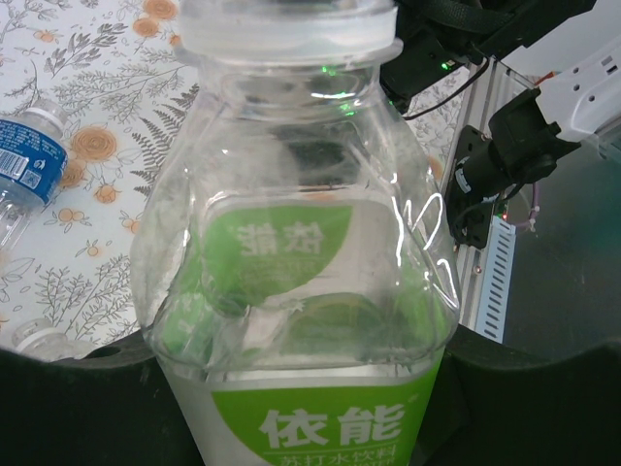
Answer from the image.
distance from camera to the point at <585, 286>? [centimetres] 54.1 cm
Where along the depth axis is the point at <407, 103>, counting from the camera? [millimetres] 303 mm
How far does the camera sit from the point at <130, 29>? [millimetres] 442 mm
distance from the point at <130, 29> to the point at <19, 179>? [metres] 0.251 m
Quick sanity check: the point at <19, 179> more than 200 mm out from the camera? yes
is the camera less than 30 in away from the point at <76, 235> yes
